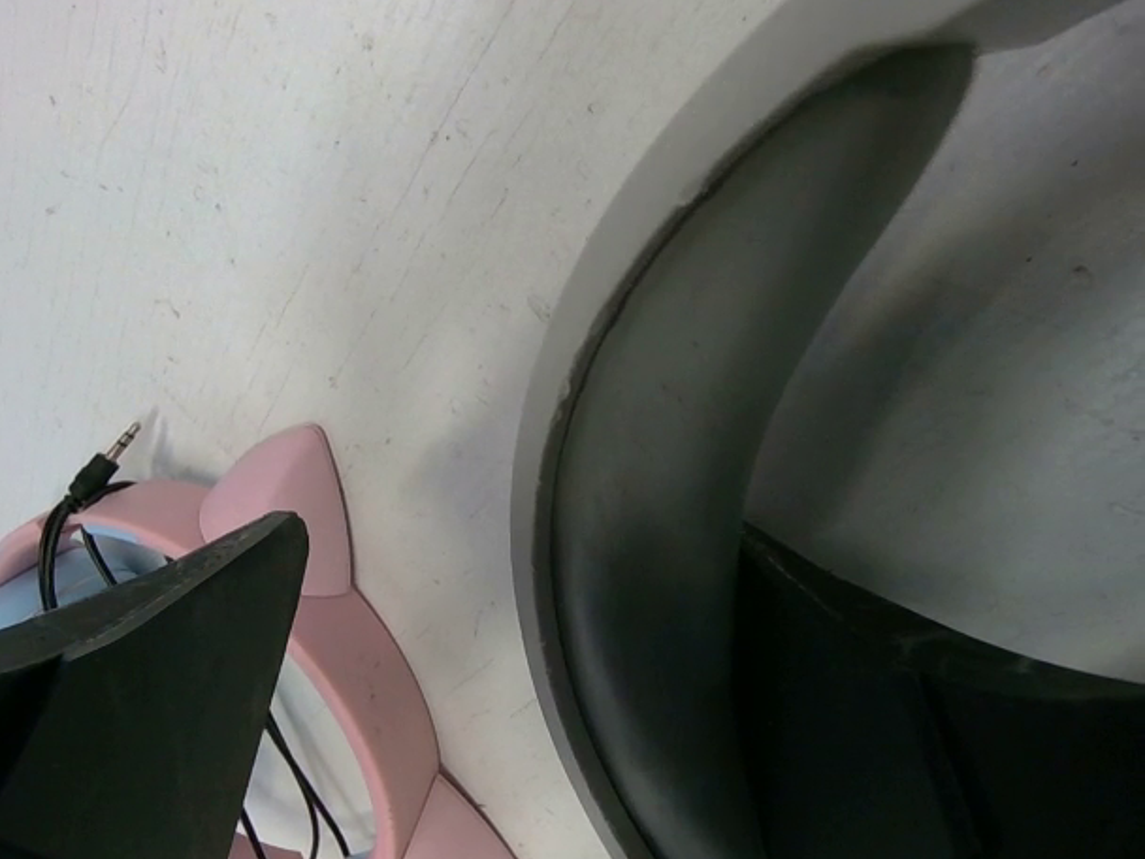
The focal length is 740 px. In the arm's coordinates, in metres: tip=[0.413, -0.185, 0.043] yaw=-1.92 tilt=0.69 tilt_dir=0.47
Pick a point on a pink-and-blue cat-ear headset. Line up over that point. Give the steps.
Pink-and-blue cat-ear headset: pixel (435, 846)
Where the gripper would land: (561, 484)
Offset right in the image ≈ -0.037 m
Offset up in the image ≈ -0.134 m
Image right, in the arm's axes = (cos(yaw), sin(yaw)) = (cos(-1.92), sin(-1.92)) = (-0.342, -0.940)
Image up, in the arm's axes = (-sin(yaw), cos(yaw)) = (0.940, -0.342)
Move = offset right × image right + offset up × image up = -0.037 × (-0.342, -0.940) + (-0.134) × (0.940, -0.342) = (-0.113, 0.081) m
Goal = tip + move = (0.413, -0.185) + (-0.113, 0.081) = (0.300, -0.104) m
Distance to move = √((-0.113)² + 0.081²) = 0.139 m
Already lined up (within 0.02 m)? 0.139 ≥ 0.02, so no
